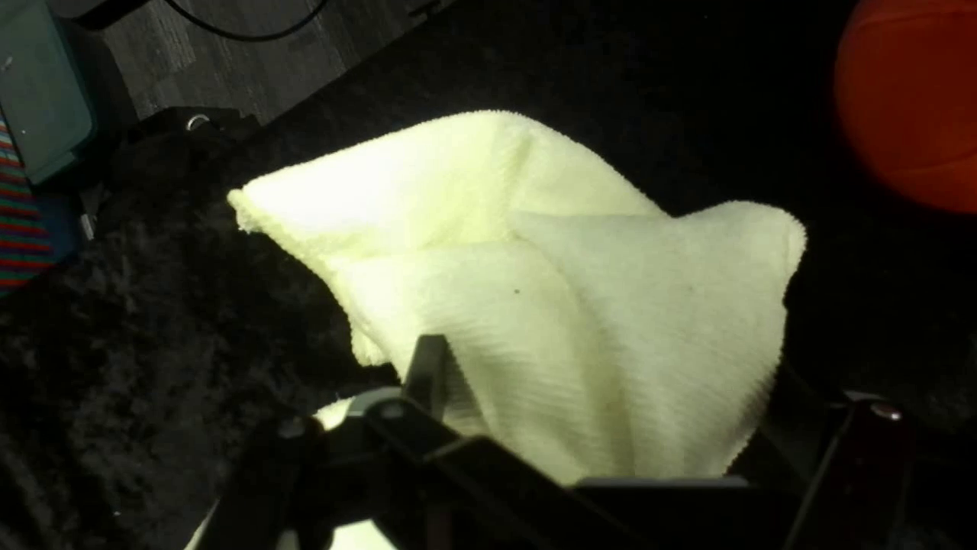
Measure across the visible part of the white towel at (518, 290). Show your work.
Physical span: about 17.3 cm
Edge pixels: (240, 190), (771, 382)
Span in pixels = sqrt((771 - 240)^2 + (382 - 190)^2) = 565 px
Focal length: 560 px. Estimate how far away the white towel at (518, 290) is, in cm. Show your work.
Distance = focal length * physical span / span in pixels = 560 * 17.3 / 565 = 17.1 cm
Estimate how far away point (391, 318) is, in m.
0.16
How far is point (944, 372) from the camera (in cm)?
18.1
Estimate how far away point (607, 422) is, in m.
0.15
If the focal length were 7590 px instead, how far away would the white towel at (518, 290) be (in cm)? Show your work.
Distance = focal length * physical span / span in pixels = 7590 * 17.3 / 565 = 232.4 cm
